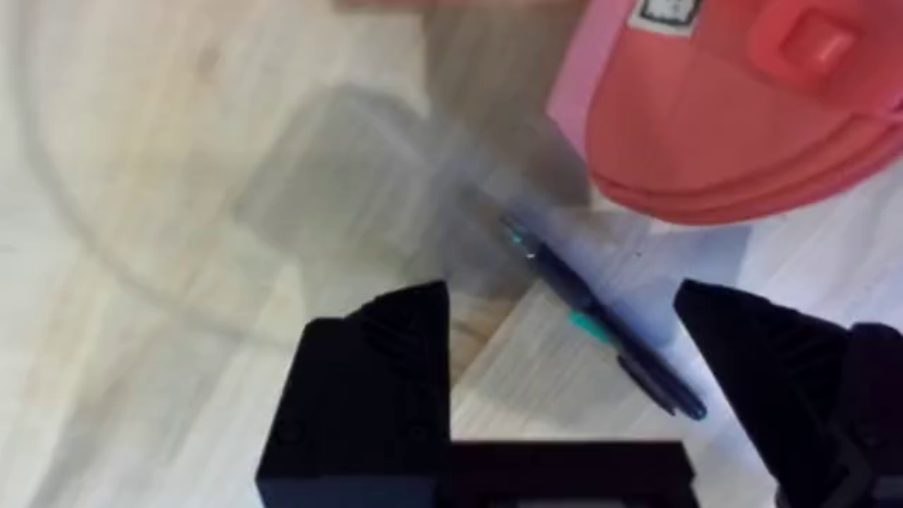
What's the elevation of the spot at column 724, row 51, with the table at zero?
64 mm
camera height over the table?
189 mm
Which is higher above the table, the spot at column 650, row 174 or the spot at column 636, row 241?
the spot at column 650, row 174
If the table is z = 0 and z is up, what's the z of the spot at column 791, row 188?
87 mm
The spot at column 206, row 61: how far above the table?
0 mm
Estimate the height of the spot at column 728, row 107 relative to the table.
69 mm
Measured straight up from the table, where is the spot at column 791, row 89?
83 mm
